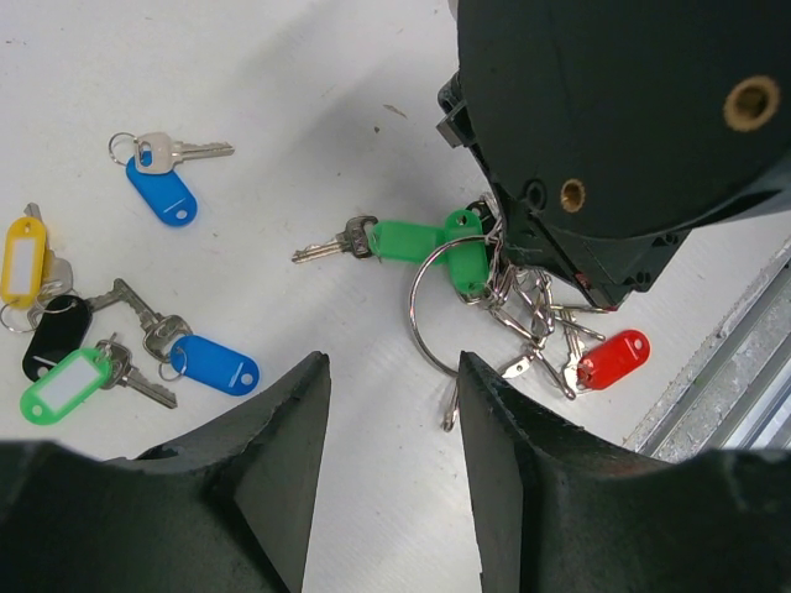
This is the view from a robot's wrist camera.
Input: If a left-to-right scan line sweeps across the photo, does it pass the gripper before or after the red-capped key at (608, 363)?
Output: before
Input: Poking the red-capped key at (608, 363) so it moves away from the image's vertical centre line: left or right side?
Output: left
